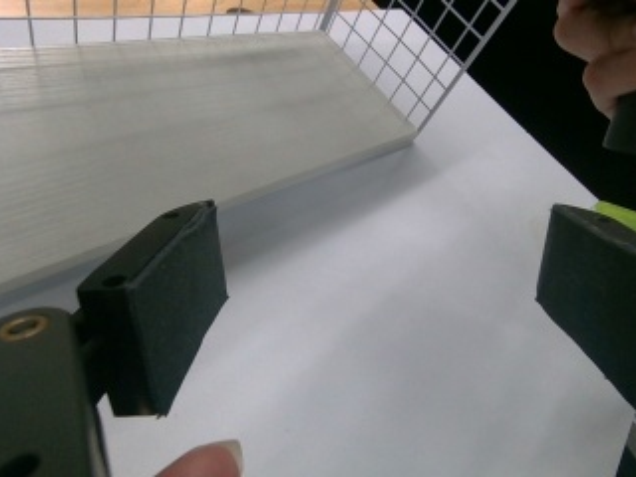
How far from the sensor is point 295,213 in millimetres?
313

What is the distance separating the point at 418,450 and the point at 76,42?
1.129 ft

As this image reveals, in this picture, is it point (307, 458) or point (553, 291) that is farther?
point (307, 458)

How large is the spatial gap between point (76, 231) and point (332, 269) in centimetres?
15.1

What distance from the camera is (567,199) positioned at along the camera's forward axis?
1.559 feet

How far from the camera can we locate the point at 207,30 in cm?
36.7

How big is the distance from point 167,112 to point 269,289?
142 mm

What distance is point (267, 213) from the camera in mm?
303

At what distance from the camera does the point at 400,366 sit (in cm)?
27.2

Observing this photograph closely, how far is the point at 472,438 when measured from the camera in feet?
0.854

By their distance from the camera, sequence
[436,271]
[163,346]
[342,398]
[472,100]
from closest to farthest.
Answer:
[163,346] < [342,398] < [436,271] < [472,100]

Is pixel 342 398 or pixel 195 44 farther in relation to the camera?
pixel 195 44

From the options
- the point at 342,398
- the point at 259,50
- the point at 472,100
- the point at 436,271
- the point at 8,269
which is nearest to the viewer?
the point at 8,269

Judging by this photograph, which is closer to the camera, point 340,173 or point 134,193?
point 134,193

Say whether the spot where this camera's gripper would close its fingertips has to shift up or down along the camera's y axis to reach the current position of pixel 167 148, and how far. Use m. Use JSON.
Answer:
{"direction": "up", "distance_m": 0.054}

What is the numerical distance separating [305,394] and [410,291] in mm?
114

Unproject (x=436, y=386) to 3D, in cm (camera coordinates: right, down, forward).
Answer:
(7.7, 9.6, 27.3)

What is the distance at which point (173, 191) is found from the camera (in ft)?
0.880

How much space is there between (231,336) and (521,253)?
11.02 inches

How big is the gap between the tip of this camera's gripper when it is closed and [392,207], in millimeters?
254

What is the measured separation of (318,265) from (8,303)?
167 mm

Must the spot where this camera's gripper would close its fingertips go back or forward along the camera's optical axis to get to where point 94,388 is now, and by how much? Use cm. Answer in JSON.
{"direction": "back", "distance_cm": 3.4}

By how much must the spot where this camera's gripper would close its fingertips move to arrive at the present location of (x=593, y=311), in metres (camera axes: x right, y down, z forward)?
(0.044, 0.020, -0.022)

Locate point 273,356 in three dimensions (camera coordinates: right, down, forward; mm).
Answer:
(-25, 66, 245)

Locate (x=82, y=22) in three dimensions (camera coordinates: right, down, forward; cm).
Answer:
(-16.9, -15.6, 32.4)

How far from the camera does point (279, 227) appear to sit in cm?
30.0

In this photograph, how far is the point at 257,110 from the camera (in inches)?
13.34
